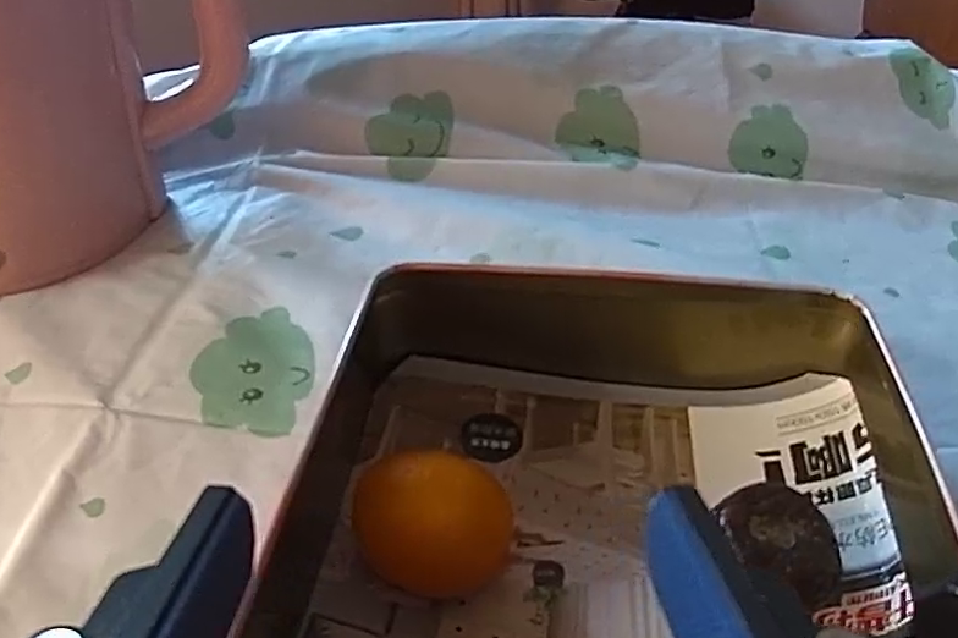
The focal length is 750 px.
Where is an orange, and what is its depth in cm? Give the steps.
Location: (430, 522)
Endpoints: (351, 524), (515, 524)
Apparent size = 515 - 351 = 164 px
True size ≈ 3.9 cm
Depth = focal length · true size / apparent size = 750 · 3.9 / 164 = 17.8 cm
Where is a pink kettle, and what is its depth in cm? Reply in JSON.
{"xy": [42, 59], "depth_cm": 27.3}
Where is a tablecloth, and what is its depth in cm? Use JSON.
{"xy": [713, 205], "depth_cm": 33.8}
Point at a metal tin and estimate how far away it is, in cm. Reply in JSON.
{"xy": [885, 379], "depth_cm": 17.7}
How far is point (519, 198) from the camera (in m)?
0.341
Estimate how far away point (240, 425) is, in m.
0.230
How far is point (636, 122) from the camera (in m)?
0.370
